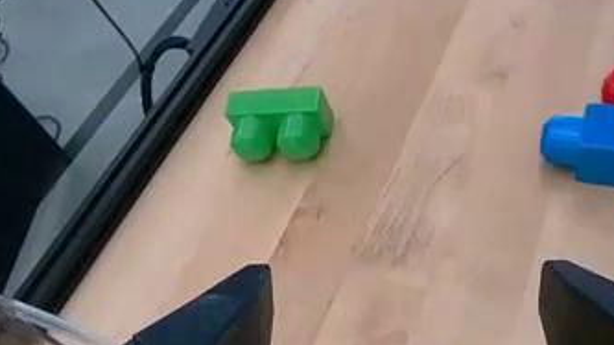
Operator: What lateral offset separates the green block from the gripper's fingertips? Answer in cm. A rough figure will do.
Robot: left by 6
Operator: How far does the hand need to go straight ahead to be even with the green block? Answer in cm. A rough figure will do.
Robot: 27
